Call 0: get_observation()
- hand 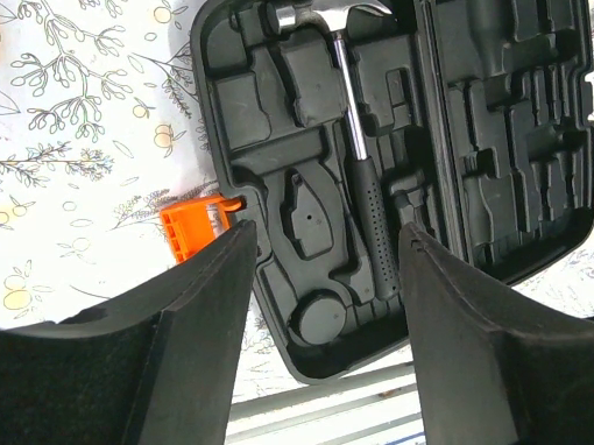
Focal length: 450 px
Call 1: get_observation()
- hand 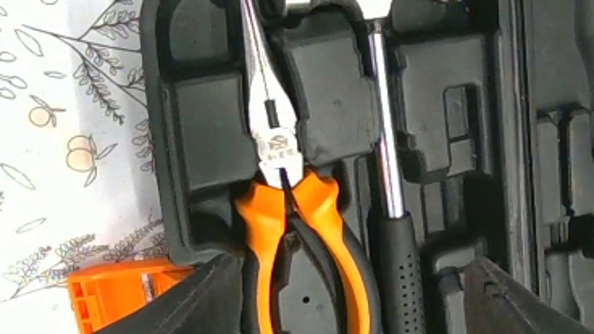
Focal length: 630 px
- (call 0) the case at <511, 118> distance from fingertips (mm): 238
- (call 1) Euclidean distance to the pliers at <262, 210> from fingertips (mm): 93
